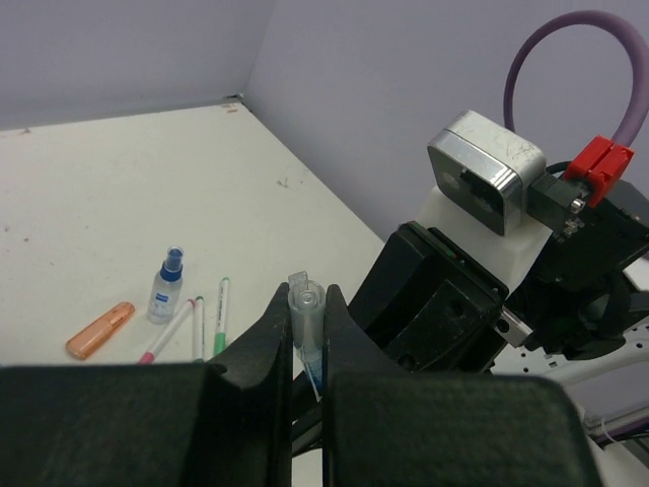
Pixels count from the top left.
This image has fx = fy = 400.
Q: Guess how far the small bottle at x=167, y=283 is from the lens. Report lengths in cm. Round it.
A: 45
Q: Before I do anything, I need to know how wide the small bottle at x=167, y=283 is. Report lengths in cm. Round it.
A: 3
